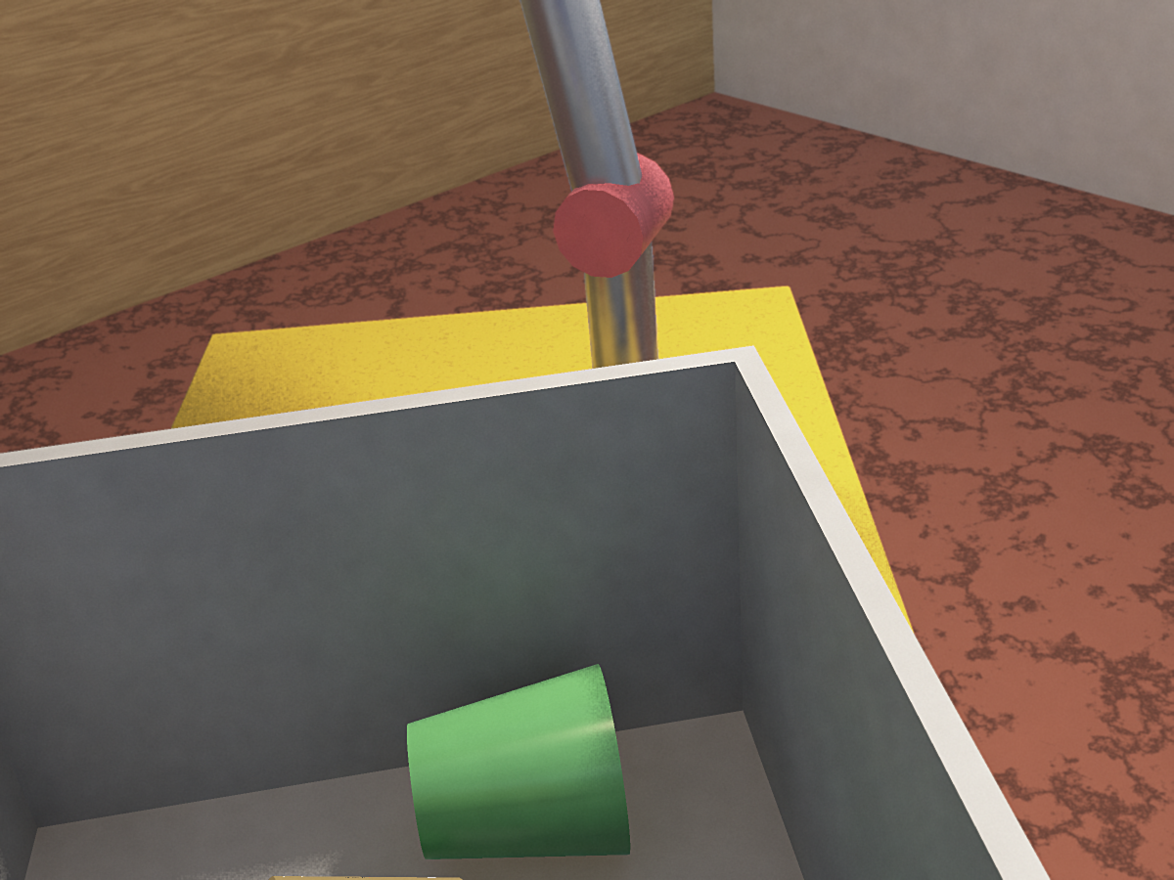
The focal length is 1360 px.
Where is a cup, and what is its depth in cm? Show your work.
Location: (521, 774)
Opposite edges: (412, 787), (619, 758)
Size in pixels = √((619 - 412)² + (787 - 758)²) = 209 px
Real size ≈ 9.5 cm
Depth = focal length · real size / size in pixels = 1360 · 9.5 / 209 = 61.8 cm
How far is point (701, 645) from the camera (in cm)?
71.1
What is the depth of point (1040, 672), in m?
1.787
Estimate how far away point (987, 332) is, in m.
2.573
